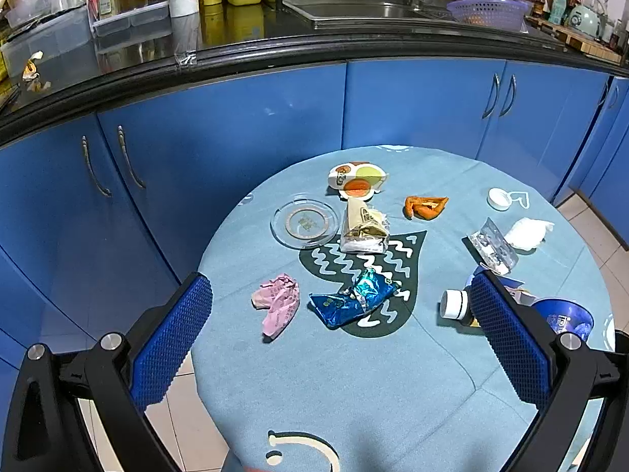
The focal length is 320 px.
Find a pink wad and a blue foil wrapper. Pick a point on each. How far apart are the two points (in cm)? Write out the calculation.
Pink wad: at (277, 296), depth ≈ 29.1 cm
Blue foil wrapper: at (339, 307), depth ≈ 29.6 cm
Gap across the image ≈ 6.2 cm
Depth gap = 29.6 - 29.1 = 0.5 cm
Total distance = √(gap across the image² + depth gap²) = √(6.2² + 0.5²) = 6.2 cm
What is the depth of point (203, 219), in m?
0.516
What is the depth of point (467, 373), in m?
0.256
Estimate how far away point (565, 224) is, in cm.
41.8
